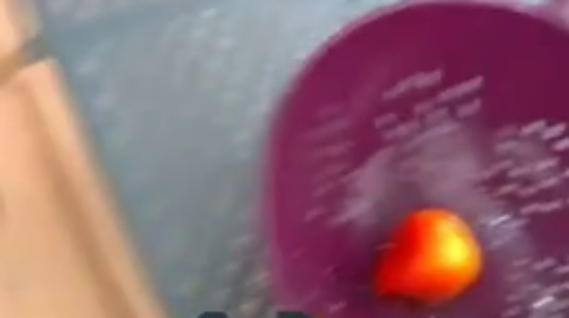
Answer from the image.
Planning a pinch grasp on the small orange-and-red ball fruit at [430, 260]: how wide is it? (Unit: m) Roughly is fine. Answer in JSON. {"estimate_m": 0.03}
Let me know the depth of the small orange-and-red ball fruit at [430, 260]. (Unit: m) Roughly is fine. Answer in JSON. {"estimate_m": 0.22}
